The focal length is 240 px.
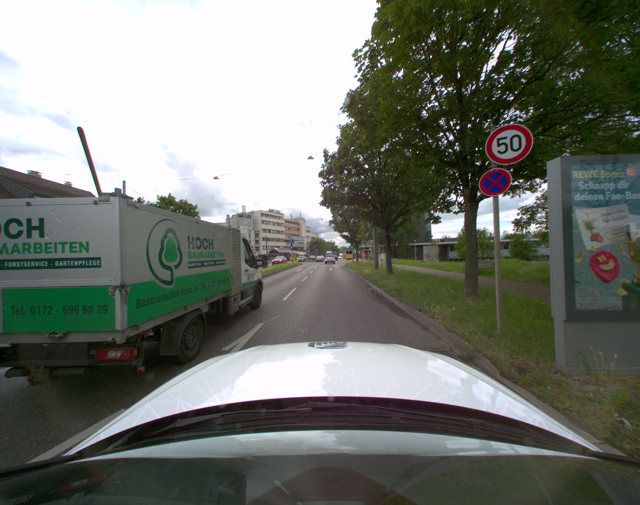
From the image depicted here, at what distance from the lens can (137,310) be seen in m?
2.37

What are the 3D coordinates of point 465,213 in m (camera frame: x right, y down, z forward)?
(3.79, -0.99, 6.43)

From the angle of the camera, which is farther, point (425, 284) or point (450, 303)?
point (425, 284)

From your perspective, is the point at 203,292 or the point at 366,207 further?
the point at 366,207

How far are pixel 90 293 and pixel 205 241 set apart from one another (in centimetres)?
184

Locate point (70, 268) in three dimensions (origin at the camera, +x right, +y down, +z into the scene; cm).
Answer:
(-188, 13, 177)

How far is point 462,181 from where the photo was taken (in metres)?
6.50

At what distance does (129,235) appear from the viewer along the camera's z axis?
91.5 inches

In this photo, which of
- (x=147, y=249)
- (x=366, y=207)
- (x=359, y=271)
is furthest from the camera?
(x=359, y=271)

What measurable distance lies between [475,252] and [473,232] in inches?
20.8

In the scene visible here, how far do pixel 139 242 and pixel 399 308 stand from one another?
589cm

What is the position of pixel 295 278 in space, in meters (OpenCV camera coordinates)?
(-1.83, 1.76, 15.38)

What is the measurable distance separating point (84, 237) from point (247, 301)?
14.5 ft

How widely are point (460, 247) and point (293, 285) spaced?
4394 cm

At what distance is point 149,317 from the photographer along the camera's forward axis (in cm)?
255

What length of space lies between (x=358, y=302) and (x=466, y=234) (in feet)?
11.7

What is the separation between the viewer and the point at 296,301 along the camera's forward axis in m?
7.70

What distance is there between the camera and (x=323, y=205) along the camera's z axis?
15.4 metres

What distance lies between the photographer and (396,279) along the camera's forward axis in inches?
430

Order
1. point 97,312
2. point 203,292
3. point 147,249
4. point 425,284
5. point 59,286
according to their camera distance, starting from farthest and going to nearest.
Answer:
point 425,284
point 203,292
point 147,249
point 97,312
point 59,286

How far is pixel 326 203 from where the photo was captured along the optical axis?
1340 cm

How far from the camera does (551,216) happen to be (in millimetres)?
2981

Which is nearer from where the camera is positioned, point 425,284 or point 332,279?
point 425,284
